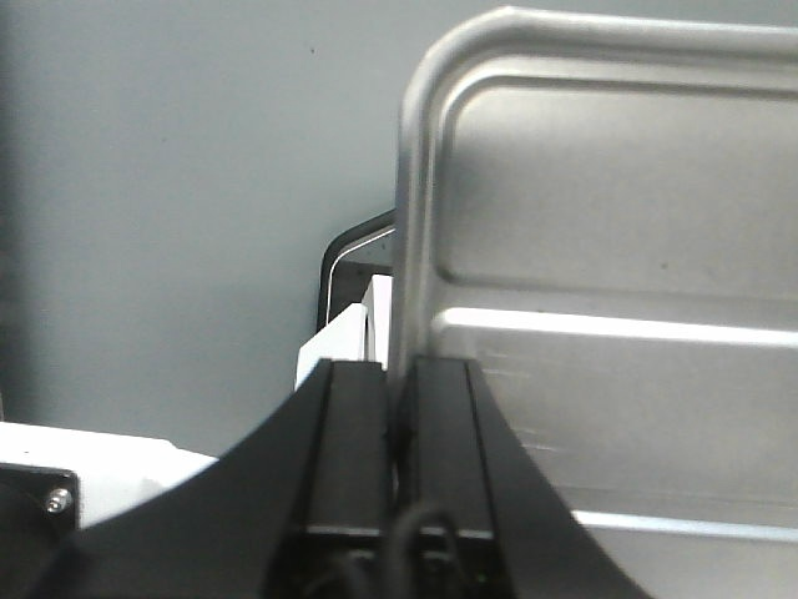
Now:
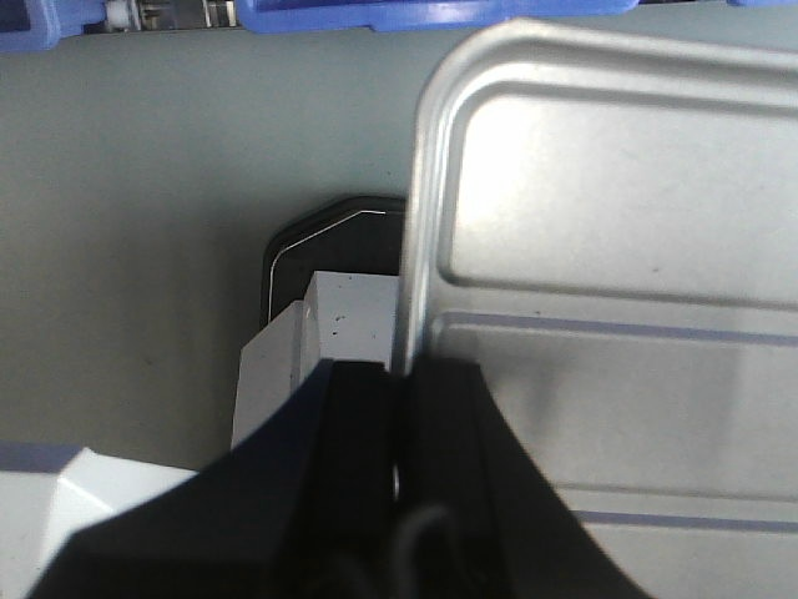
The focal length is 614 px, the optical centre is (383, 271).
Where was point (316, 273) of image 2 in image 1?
[374, 277]
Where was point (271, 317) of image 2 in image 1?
[329, 319]
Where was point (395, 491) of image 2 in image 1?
on the gripper
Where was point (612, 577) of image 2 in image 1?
on the gripper
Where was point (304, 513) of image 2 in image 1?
on the gripper
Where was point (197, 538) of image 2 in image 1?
on the gripper
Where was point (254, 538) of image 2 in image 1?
on the gripper
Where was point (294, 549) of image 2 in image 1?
on the gripper
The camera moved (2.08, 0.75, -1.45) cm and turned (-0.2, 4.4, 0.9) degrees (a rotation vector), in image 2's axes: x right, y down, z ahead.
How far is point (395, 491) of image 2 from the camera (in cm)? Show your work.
Same point in image 1: it moves with the camera, so can't triangulate
Depth by eye ≈ 8.9 cm
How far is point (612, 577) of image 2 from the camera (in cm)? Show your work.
Same point in image 1: it moves with the camera, so can't triangulate
Depth by eye ≈ 6.4 cm
